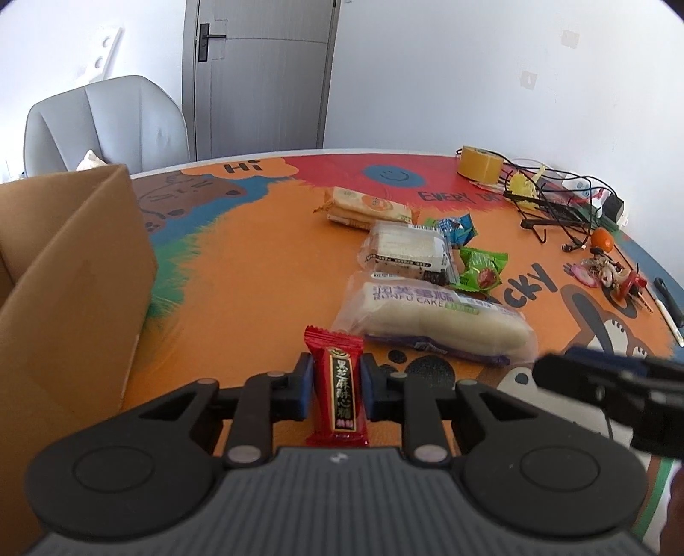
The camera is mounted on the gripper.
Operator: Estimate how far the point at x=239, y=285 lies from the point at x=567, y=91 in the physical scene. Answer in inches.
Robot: 36.0
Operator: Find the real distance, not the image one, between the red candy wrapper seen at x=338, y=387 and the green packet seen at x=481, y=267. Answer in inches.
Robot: 6.6
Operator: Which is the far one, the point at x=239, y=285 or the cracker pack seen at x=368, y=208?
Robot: cracker pack seen at x=368, y=208
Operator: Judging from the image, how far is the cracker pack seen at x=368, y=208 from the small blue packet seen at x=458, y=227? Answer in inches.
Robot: 3.4
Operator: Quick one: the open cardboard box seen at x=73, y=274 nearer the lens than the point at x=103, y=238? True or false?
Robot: True.
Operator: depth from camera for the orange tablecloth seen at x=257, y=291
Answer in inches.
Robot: 8.8
